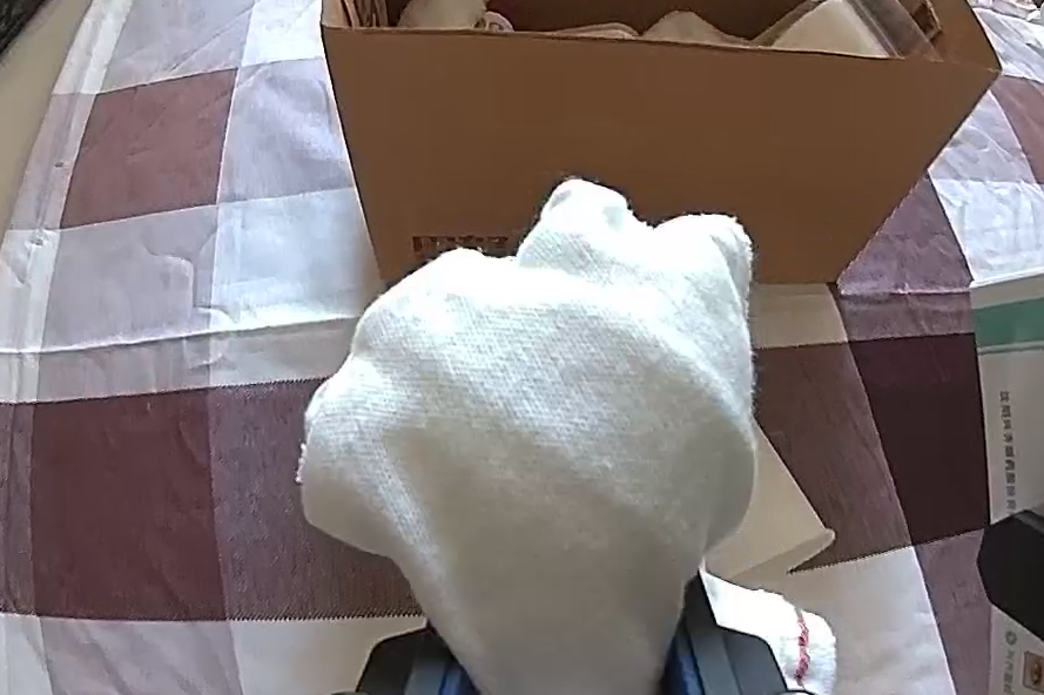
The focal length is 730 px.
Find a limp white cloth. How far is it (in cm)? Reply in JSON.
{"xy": [533, 426], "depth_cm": 8.9}
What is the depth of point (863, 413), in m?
0.313
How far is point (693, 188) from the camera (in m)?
0.249
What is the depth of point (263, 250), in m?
0.328
